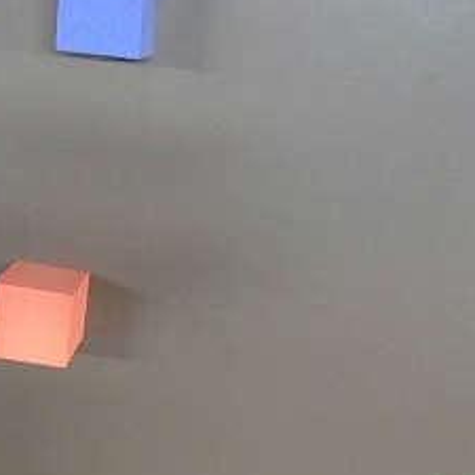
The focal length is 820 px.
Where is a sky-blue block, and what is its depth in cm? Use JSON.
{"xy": [108, 3], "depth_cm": 56.1}
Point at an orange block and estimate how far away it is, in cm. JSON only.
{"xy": [39, 307], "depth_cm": 62.2}
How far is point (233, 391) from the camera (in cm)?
69.3
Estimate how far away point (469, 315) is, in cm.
66.5
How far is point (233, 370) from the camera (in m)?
0.69
